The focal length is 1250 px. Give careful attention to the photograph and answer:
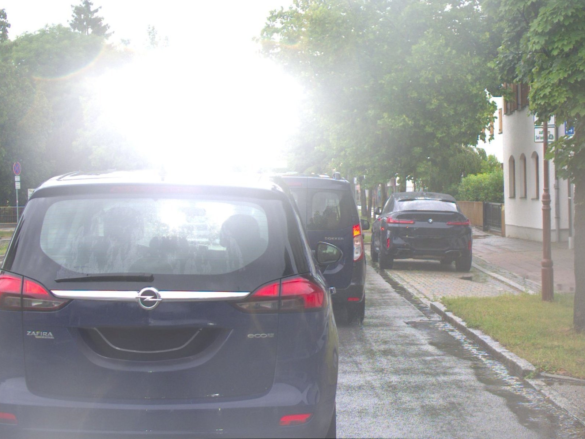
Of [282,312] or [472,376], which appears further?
[472,376]

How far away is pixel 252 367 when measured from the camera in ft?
19.0

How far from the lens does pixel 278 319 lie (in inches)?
228

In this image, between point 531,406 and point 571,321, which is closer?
point 531,406

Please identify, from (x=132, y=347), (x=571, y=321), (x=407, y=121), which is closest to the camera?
(x=132, y=347)

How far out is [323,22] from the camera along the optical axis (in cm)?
3829

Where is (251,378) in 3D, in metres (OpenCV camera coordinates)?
(-0.19, 0.72, 5.74)

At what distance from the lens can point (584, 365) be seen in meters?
10.7

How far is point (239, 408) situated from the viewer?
223 inches

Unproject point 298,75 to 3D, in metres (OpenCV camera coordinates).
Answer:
(0.19, -4.44, 39.01)

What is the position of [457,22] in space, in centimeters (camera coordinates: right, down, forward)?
(505, -599, 3837)

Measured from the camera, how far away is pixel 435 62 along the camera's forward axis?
118 ft

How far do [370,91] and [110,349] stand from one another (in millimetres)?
32833

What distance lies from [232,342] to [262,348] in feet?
0.46

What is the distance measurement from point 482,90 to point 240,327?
3169 centimetres

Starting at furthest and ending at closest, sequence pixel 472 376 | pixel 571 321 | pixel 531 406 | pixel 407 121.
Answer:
pixel 407 121 → pixel 571 321 → pixel 472 376 → pixel 531 406

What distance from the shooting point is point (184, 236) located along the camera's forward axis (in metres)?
5.79

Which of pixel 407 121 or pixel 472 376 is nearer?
pixel 472 376

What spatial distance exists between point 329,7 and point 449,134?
5.44 meters

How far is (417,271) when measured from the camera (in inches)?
1003

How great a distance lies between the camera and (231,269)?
5.90 m

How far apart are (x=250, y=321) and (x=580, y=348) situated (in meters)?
6.68

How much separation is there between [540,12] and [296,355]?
7.82 meters
